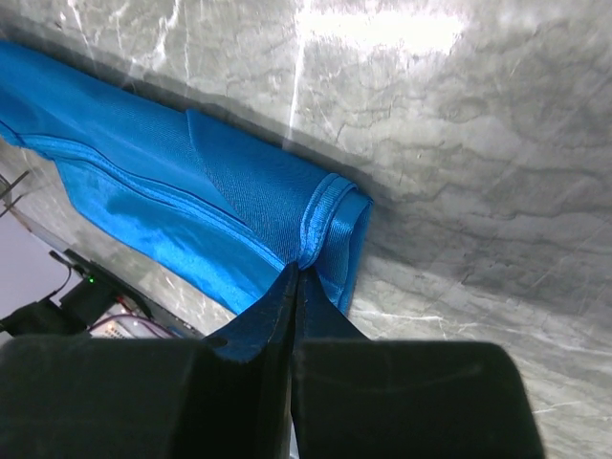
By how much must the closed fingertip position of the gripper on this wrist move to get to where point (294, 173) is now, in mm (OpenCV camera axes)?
(-1, -36, -23)

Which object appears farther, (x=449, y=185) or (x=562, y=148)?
(x=449, y=185)

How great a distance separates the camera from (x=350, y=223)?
0.118 metres

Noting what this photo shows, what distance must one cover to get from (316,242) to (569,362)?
0.096 m

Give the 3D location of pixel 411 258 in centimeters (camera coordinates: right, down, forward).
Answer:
(3.6, 1.1, 13.6)

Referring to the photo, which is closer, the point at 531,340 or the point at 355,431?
the point at 355,431

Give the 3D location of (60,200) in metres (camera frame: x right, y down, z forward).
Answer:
(-0.278, -0.030, 0.410)

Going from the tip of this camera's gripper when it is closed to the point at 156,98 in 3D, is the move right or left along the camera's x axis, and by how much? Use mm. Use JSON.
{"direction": "left", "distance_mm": 62}

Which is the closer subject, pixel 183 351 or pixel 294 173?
pixel 183 351

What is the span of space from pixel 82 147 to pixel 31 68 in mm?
51

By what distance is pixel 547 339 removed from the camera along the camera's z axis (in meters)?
0.125

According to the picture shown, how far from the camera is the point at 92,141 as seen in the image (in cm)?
19.3

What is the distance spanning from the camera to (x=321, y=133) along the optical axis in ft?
0.393

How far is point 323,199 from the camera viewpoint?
0.391 ft

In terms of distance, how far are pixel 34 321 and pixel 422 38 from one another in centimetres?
62.1

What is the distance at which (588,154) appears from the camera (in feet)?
0.261

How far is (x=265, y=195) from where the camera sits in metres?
0.128

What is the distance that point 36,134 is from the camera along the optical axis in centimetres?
22.6

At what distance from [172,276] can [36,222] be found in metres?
0.460

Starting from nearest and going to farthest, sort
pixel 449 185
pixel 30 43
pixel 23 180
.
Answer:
pixel 449 185
pixel 30 43
pixel 23 180

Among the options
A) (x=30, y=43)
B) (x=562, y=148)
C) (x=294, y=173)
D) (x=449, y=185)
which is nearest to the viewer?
(x=562, y=148)

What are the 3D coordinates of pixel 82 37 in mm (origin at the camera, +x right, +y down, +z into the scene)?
(-100, -82, 161)

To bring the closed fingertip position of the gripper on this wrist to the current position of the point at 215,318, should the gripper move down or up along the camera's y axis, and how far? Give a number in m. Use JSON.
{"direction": "down", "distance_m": 0.071}

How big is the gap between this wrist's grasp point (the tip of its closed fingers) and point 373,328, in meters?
0.063

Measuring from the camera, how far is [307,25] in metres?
0.097

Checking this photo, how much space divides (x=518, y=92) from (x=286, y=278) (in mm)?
83

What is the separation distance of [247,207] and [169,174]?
61 millimetres
